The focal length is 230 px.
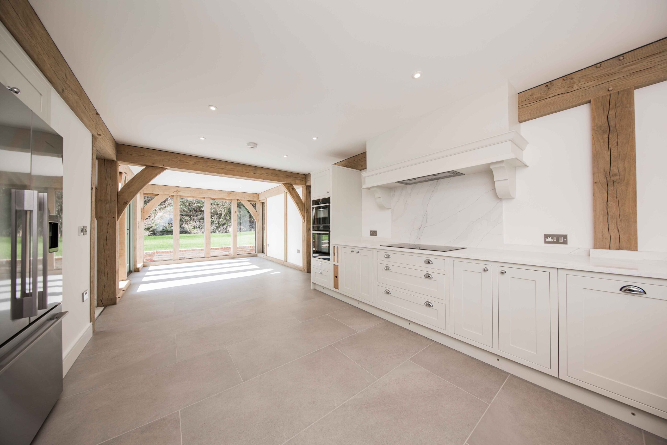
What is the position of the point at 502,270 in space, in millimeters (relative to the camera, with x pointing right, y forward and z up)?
(1379, 1856, -392)

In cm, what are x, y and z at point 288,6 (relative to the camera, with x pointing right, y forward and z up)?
(-28, 140, 132)

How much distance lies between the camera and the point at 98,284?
349 centimetres

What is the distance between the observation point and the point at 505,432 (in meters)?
1.33

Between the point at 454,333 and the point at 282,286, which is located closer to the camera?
the point at 454,333

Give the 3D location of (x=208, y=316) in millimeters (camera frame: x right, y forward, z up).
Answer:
(-1676, 3068, -1261)

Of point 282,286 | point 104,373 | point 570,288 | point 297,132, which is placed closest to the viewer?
point 570,288

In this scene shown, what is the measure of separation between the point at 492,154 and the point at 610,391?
6.06 ft

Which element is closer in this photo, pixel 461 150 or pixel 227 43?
pixel 227 43

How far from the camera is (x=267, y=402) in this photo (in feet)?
5.15

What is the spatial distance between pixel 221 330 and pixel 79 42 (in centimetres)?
280

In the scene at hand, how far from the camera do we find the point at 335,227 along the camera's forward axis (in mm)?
3945

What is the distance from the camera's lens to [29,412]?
119cm

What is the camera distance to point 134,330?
2.65 m

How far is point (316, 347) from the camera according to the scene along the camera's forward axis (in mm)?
2262

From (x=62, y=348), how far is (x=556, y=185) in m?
4.53

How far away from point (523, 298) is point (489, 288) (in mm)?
223

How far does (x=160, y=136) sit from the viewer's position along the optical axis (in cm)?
346

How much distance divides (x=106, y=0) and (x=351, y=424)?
2.93 meters

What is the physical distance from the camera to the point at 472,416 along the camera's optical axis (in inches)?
56.8

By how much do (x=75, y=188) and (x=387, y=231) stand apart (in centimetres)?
372

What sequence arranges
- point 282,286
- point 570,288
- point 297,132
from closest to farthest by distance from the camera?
point 570,288, point 297,132, point 282,286
